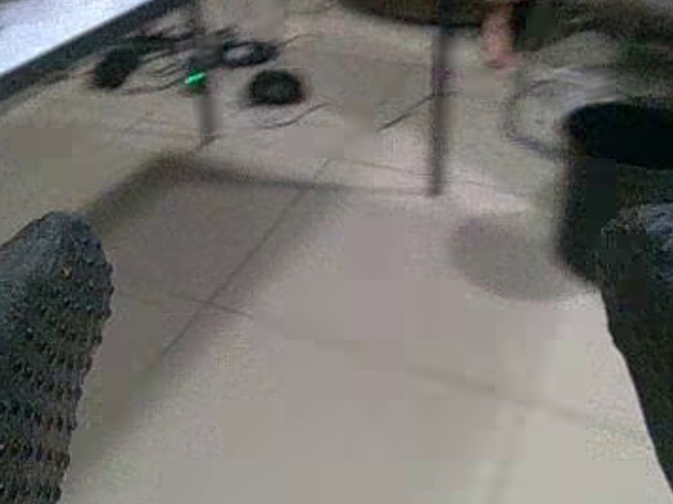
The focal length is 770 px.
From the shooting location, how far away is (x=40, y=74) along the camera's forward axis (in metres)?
0.486

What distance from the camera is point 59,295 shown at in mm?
84

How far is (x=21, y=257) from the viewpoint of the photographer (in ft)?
0.266

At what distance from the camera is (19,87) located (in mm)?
475

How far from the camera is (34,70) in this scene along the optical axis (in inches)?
18.86

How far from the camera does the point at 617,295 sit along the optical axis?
0.097 m

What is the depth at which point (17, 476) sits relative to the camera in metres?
0.072

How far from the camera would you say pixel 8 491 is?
0.070 m

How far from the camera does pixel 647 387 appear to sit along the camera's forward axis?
0.302 ft
